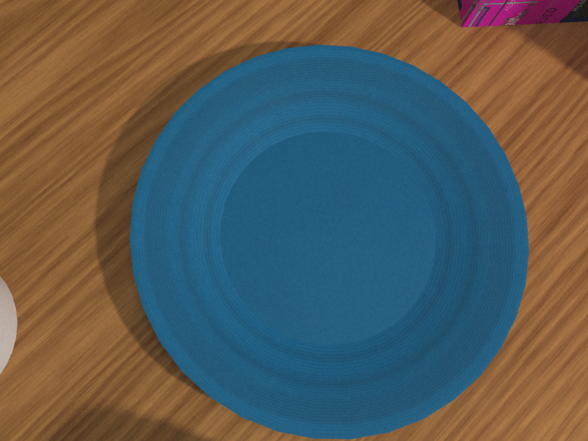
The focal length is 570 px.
the spot at (267, 204) z-depth: 13.1 inches
depth reading for the plate seen at (329, 242): 13.0 inches
camera range to the spot at (106, 111): 13.5 inches
the spot at (6, 20) camera depth: 13.8 inches
viewer distance to the spot at (375, 175): 13.5 inches
the spot at (51, 438) distance from lens: 11.9 inches
